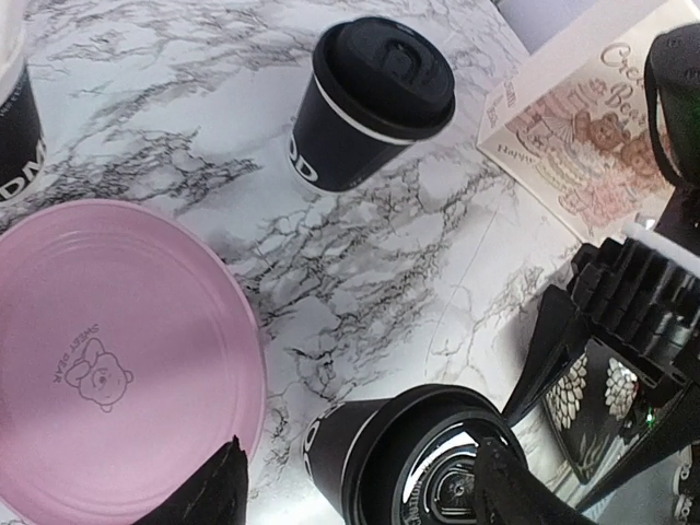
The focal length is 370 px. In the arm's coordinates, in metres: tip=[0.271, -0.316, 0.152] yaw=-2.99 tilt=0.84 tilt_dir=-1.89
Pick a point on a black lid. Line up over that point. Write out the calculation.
Black lid: at (387, 77)
Where the gripper would land: (260, 416)
Error right in the picture ≈ 0.024 m
Error up in the picture ≈ 0.158 m
Picture right, in the arm's axes = (cos(yaw), sin(yaw)) = (cos(-2.99), sin(-2.99)) = (-0.989, -0.151)
Picture up, in the arm's axes = (-sin(yaw), cos(yaw)) = (0.151, -0.989)
Move = error right × picture right + error up × picture up = 0.024 × (-0.989, -0.151) + 0.158 × (0.151, -0.989) = (0.000, -0.160) m
Target = tip + move = (0.271, -0.316) + (0.000, -0.160) = (0.271, -0.476) m
Length of the move = √(0.000² + (-0.160)²) = 0.160 m
Lined up already (within 0.02 m)? 0.160 ≥ 0.02, so no
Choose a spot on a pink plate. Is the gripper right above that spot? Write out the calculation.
Pink plate: at (132, 369)
Where the gripper would land: (260, 416)
Error right in the picture ≈ -0.079 m
Error up in the picture ≈ 0.024 m
Picture right, in the arm's axes = (cos(yaw), sin(yaw)) = (cos(-2.99), sin(-2.99)) = (-0.989, -0.151)
Picture up, in the arm's axes = (-sin(yaw), cos(yaw)) = (0.151, -0.989)
Move = error right × picture right + error up × picture up = -0.079 × (-0.989, -0.151) + 0.024 × (0.151, -0.989) = (0.082, -0.012) m
Target = tip + move = (0.271, -0.316) + (0.082, -0.012) = (0.353, -0.328) m
Length of the move = √(0.082² + (-0.012)²) = 0.083 m
Lined up (within 0.02 m)? 0.083 ≥ 0.02, so no
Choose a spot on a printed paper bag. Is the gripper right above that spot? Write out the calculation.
Printed paper bag: at (564, 126)
Where the gripper would land: (260, 416)
Error right in the picture ≈ 0.251 m
Error up in the picture ≈ 0.245 m
Picture right, in the arm's axes = (cos(yaw), sin(yaw)) = (cos(-2.99), sin(-2.99)) = (-0.989, -0.151)
Picture up, in the arm's axes = (-sin(yaw), cos(yaw)) = (0.151, -0.989)
Move = error right × picture right + error up × picture up = 0.251 × (-0.989, -0.151) + 0.245 × (0.151, -0.989) = (-0.211, -0.280) m
Target = tip + move = (0.271, -0.316) + (-0.211, -0.280) = (0.060, -0.596) m
Length of the move = √((-0.211)² + (-0.280)²) = 0.351 m
Lined up (within 0.02 m)? 0.351 ≥ 0.02, so no
